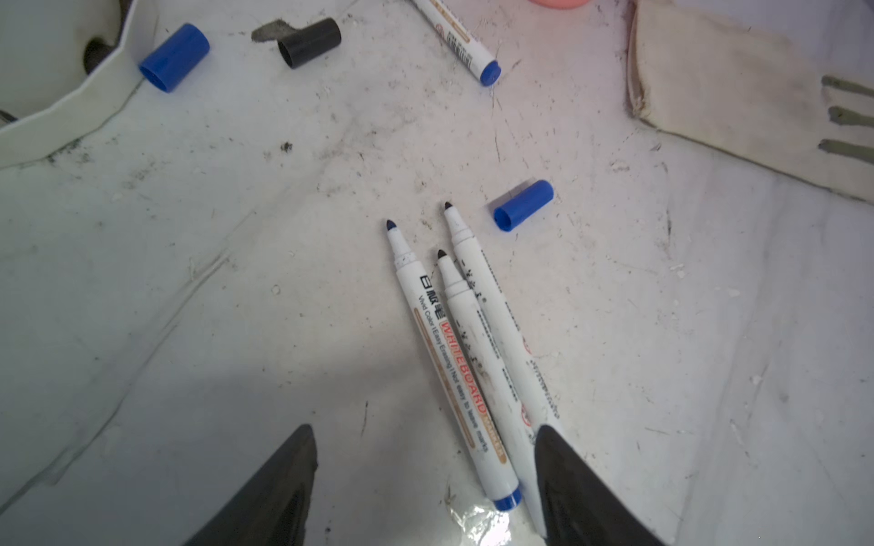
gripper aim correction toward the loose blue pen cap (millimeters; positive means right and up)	(53, 43)
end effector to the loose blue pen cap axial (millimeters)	98
